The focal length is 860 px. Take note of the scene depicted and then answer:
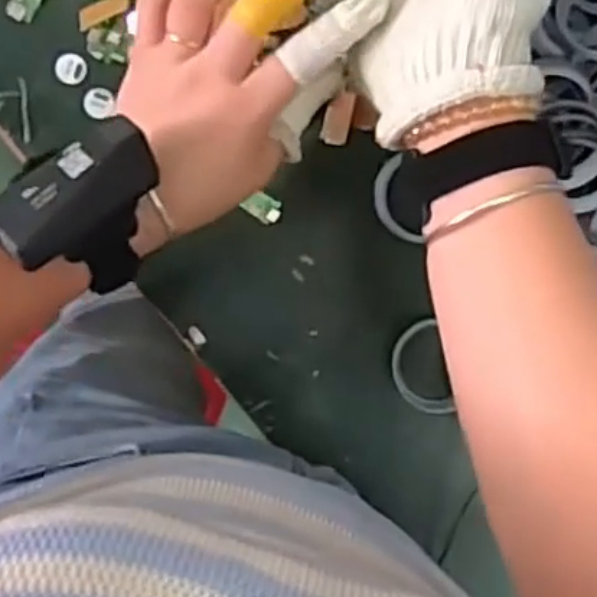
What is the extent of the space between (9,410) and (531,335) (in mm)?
374

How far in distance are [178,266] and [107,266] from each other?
0.124 metres

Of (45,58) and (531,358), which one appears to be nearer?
(531,358)

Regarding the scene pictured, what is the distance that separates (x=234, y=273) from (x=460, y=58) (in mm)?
226

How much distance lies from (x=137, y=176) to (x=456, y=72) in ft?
0.473

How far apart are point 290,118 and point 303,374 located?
182mm

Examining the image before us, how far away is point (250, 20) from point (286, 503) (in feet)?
0.699

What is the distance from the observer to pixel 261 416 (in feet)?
1.778

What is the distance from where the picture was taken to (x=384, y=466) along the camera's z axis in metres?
0.565

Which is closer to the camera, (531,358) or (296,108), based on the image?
(531,358)

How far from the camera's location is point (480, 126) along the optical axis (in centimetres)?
35.3

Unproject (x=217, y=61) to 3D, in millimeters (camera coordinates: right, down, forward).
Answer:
(-36, -105, 381)

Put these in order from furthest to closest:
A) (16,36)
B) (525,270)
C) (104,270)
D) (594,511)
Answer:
(16,36) → (104,270) → (525,270) → (594,511)

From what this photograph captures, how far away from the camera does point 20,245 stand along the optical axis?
1.168 feet

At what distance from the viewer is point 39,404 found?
1.908ft

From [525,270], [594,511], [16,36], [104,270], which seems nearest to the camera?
[594,511]

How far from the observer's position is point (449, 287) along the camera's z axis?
1.189ft

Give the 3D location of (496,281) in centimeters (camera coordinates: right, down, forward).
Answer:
(8.0, -0.7, 34.0)

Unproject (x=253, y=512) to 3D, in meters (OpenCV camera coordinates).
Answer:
(-0.018, 0.089, 0.370)

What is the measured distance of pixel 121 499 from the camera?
1.160 ft

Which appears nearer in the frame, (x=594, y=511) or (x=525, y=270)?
(x=594, y=511)

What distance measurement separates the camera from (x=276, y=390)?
53.8 centimetres

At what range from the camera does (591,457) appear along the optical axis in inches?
12.15
